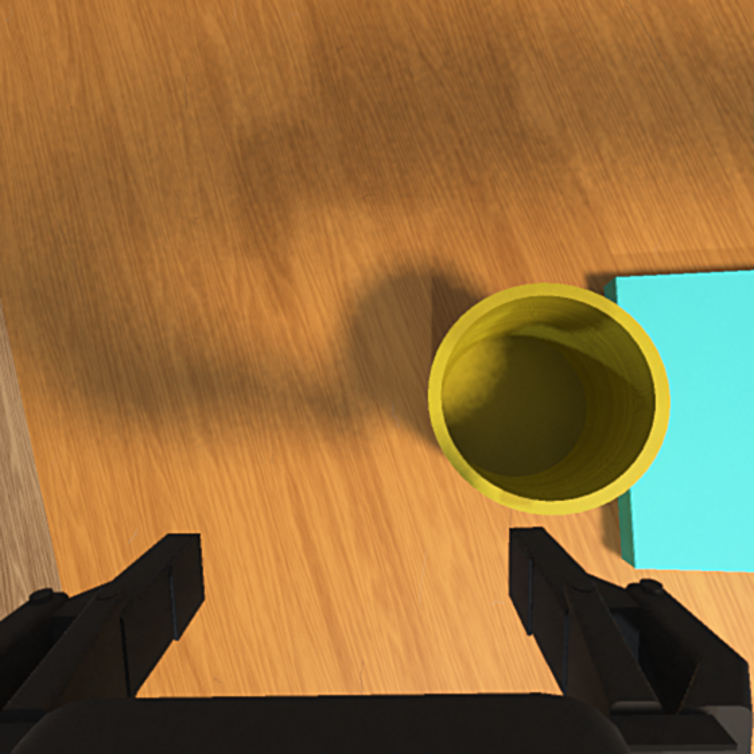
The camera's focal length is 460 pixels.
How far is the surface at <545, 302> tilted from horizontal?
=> 89 deg.
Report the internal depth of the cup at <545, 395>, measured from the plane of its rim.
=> 7.5 cm.
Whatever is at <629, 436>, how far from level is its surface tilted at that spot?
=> 90 deg.
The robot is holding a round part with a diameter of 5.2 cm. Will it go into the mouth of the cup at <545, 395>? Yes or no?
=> Yes.
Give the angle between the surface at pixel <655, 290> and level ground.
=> 0 deg.
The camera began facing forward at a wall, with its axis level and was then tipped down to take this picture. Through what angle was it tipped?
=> 80 deg.
